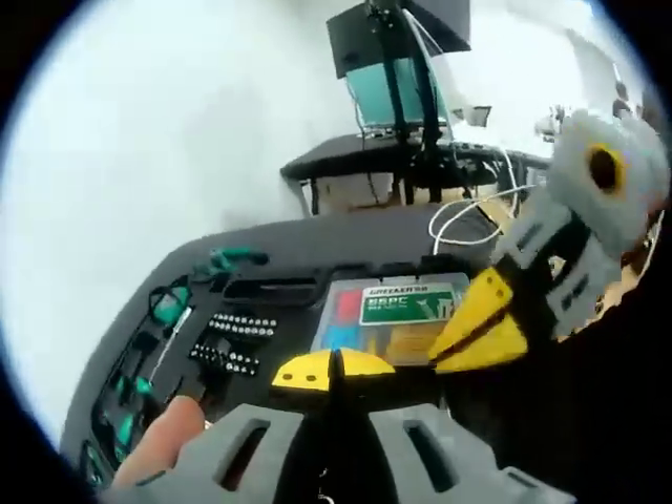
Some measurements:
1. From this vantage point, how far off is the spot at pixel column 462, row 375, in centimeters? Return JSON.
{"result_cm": 9.9}
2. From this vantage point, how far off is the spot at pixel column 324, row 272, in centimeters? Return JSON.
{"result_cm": 20.1}
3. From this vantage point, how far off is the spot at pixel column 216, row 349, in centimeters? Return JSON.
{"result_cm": 15.4}
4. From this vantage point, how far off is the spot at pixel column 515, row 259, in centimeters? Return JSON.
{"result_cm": 9.5}
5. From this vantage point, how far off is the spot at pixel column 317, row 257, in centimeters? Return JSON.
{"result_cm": 28.3}
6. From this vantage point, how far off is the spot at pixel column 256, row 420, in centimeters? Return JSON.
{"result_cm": 4.7}
